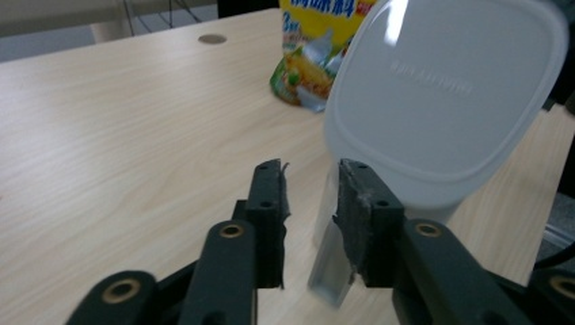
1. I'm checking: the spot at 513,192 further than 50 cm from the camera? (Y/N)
N
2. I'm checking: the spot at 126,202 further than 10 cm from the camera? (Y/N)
Y
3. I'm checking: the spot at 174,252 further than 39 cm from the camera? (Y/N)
N
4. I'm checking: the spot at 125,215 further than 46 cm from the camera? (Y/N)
N
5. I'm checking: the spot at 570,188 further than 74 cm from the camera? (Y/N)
Y
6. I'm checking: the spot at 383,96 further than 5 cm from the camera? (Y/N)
Y
